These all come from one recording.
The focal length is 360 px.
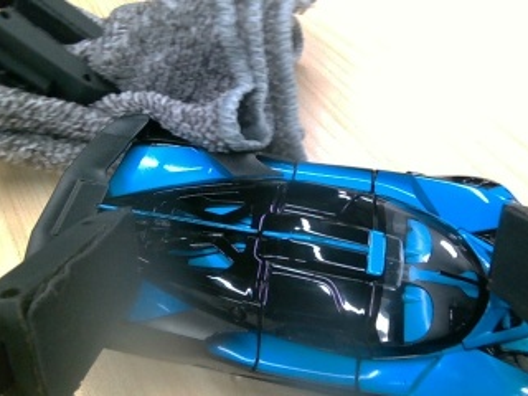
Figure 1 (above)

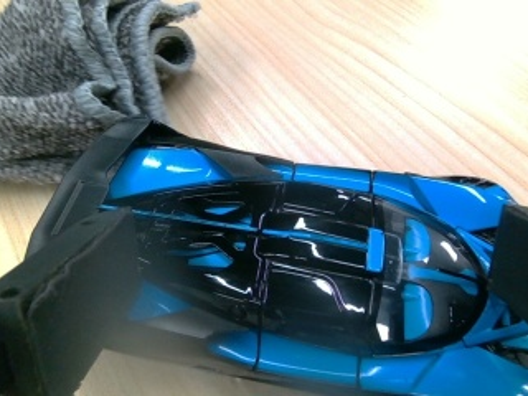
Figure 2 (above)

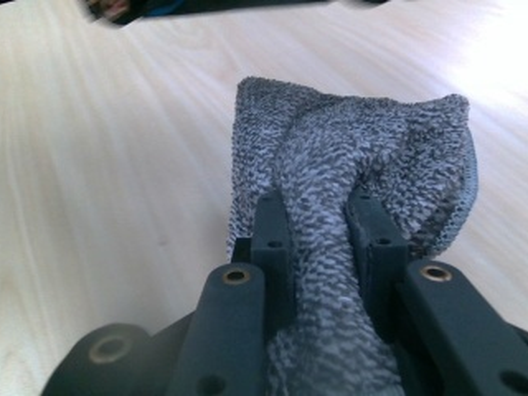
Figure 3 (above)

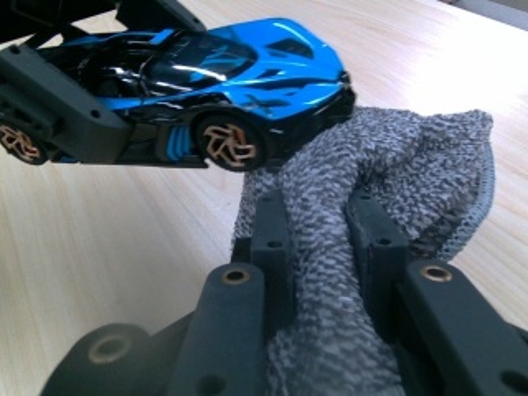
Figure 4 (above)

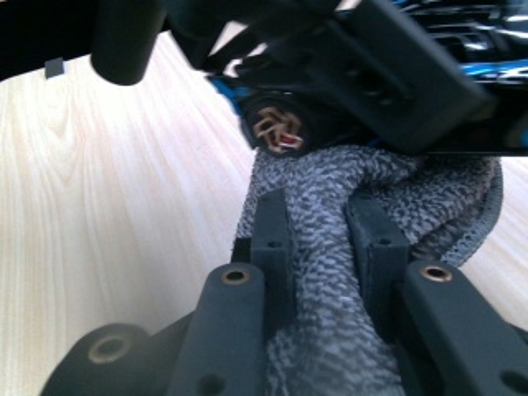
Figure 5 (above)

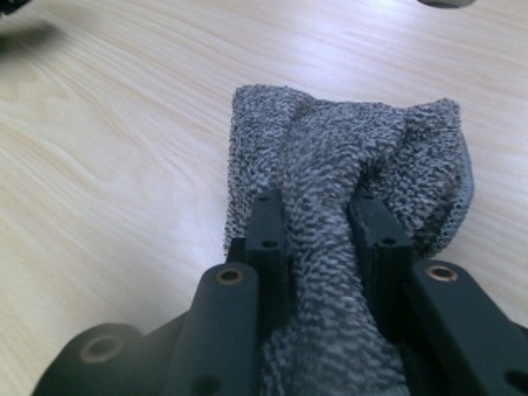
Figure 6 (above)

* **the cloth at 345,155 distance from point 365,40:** 18.8 cm.
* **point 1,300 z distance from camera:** 15.8 cm.
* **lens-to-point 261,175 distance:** 11.0 cm.
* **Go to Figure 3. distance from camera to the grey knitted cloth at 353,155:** 10.1 cm.
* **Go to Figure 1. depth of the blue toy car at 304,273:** 8.7 cm.
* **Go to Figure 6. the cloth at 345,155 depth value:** 9.7 cm.
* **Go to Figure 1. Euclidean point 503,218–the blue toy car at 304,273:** 4.6 cm.
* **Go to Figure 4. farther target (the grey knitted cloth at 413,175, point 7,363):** Point 7,363.
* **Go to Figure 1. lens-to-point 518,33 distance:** 17.0 cm.
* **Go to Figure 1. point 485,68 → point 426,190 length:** 9.7 cm.
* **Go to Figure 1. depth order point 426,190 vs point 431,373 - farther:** Point 426,190.
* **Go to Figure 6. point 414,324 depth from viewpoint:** 6.6 cm.
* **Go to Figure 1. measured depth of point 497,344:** 8.6 cm.
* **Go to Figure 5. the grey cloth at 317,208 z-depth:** 8.8 cm.
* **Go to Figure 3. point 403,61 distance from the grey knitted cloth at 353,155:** 21.7 cm.
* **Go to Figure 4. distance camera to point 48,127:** 11.1 cm.
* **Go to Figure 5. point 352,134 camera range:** 9.1 cm.
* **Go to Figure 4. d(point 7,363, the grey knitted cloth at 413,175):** 21.3 cm.
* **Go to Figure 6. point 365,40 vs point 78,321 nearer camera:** Point 78,321.
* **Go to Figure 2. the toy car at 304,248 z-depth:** 8.9 cm.
